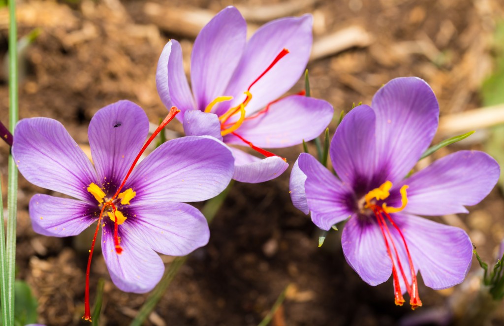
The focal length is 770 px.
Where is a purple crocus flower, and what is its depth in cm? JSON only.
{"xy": [393, 192], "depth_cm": 24.3}
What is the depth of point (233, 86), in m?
0.246
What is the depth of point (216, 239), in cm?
29.7
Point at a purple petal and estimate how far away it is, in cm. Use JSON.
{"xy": [286, 122], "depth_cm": 24.2}
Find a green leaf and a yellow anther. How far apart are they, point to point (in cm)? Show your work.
Green leaf: pixel (446, 143), depth ~ 22.3 cm
Yellow anther: pixel (236, 108), depth ~ 24.2 cm
Offset across the image ~ 6.2 cm
Depth offset = 24.2 - 22.3 = 1.9 cm
Distance = sqrt(offset across the image**2 + depth offset**2) = sqrt(6.2**2 + 1.9**2) = 6.5 cm
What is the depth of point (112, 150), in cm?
21.6
